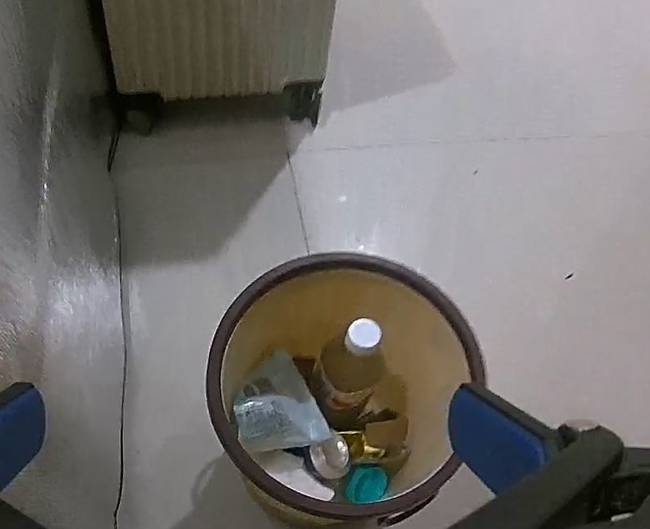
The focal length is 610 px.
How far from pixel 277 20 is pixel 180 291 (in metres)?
0.42

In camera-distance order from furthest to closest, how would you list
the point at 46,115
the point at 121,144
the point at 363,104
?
the point at 363,104
the point at 121,144
the point at 46,115

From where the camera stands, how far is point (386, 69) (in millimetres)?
1121

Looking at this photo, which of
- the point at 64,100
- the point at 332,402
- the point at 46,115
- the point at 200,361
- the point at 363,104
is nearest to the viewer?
the point at 46,115

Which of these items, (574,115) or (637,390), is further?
(574,115)

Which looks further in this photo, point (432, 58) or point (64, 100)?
point (432, 58)

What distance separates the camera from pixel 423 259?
908mm

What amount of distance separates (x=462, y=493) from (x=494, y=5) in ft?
3.50

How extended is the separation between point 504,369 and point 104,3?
0.76 m

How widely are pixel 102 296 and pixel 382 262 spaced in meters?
0.32

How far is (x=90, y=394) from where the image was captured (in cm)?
55.0

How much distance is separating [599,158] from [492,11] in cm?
45.0

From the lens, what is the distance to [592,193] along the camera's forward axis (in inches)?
40.26

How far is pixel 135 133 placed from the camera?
970mm

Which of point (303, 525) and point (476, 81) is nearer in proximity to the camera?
point (303, 525)

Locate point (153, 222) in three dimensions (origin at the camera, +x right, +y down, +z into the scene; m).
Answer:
(-0.253, -0.062, 0.885)

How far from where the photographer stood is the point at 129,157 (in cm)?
94.2

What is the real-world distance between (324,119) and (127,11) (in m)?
0.39

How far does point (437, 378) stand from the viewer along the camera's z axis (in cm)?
61.1

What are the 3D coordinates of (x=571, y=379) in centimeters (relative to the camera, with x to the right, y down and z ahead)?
(36.2, 16.6, 83.3)

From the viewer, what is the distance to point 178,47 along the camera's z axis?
851 mm

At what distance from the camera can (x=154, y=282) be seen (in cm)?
83.5

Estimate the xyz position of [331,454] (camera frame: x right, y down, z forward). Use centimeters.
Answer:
(1.0, 20.1, 63.0)
